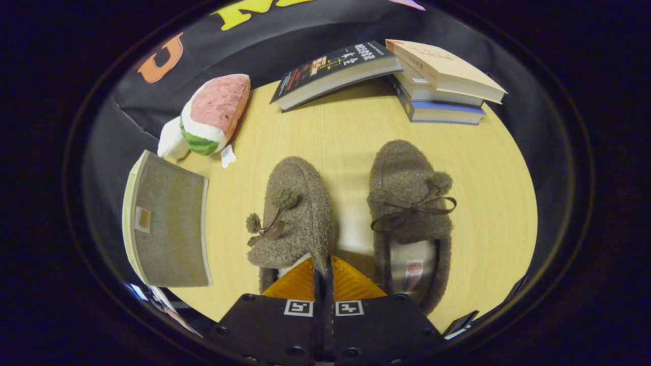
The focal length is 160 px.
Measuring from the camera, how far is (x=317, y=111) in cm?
29.9

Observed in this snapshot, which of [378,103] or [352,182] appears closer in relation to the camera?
[352,182]

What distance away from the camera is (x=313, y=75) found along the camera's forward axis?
0.249 metres

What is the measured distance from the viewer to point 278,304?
0.195ft

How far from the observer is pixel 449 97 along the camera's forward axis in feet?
0.568

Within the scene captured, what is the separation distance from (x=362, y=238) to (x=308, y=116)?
0.270m

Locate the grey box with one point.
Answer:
(165, 223)

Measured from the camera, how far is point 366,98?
28.6 cm

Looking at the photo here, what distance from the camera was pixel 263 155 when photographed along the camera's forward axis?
284mm

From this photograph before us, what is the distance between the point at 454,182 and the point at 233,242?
36.4cm

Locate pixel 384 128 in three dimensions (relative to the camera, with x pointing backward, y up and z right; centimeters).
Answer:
(-25.0, 11.1, 9.1)

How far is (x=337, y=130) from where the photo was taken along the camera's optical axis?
0.879 ft

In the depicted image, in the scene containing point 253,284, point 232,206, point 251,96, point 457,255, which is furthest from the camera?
point 251,96

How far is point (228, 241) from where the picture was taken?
22.8cm

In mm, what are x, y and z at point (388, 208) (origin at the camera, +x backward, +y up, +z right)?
(-145, -24, 55)

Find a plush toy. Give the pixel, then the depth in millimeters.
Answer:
(211,117), 242 millimeters

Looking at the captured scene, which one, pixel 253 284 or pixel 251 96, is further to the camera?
pixel 251 96

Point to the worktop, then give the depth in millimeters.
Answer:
[346, 131], 263 millimeters

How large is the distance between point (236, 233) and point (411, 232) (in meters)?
0.254

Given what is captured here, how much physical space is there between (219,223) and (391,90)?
1.534 ft
